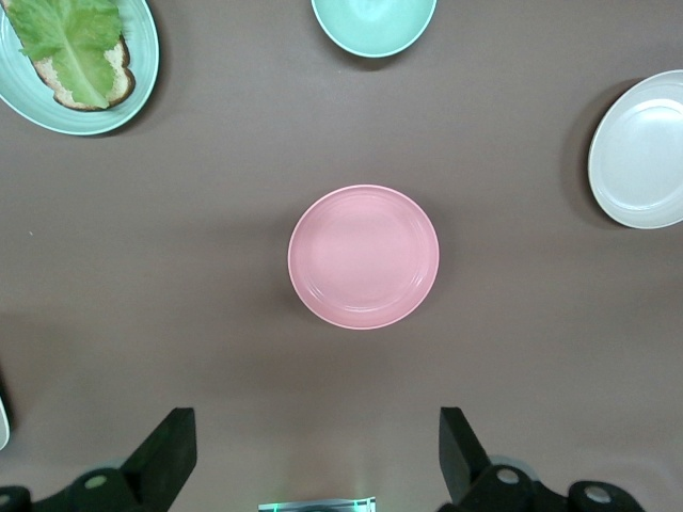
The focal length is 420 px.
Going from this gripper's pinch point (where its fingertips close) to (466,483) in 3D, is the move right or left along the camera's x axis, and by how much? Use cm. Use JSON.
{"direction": "right", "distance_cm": 4.4}

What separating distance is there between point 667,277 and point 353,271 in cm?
46.2

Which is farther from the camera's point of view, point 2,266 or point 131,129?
point 2,266

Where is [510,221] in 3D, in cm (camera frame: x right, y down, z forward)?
(22.7, -5.4, 56.4)

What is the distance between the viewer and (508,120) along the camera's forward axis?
52.4 cm

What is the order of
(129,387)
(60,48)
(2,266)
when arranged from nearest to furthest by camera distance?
(60,48) → (2,266) → (129,387)

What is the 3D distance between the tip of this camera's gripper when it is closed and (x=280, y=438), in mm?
539

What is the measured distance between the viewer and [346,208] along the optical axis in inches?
21.36

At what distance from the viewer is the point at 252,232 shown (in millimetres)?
550

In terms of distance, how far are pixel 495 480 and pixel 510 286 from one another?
1.734ft

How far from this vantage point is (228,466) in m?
0.659

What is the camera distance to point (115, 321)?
57.7cm

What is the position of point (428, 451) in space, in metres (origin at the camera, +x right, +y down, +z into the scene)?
(0.136, 0.311, 0.669)

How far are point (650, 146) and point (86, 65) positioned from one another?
27.16 inches

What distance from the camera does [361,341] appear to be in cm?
60.6

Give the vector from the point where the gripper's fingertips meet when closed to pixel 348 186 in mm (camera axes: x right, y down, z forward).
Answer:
(15, -155, 352)

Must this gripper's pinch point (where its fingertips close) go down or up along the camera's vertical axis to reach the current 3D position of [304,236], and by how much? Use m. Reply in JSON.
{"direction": "up", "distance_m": 0.094}

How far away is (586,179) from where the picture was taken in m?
0.552

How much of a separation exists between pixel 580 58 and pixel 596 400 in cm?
51.0

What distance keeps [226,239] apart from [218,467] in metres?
0.379

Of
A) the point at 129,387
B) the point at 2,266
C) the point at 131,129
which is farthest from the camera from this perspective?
the point at 129,387

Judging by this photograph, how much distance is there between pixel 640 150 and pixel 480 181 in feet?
0.691

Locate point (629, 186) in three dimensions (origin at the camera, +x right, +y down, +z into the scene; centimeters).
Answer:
(38.0, -10.0, 54.8)

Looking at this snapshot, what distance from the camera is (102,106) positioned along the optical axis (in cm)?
45.5

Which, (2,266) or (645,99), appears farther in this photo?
(2,266)

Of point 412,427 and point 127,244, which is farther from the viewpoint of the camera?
point 412,427

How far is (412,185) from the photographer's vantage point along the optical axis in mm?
543
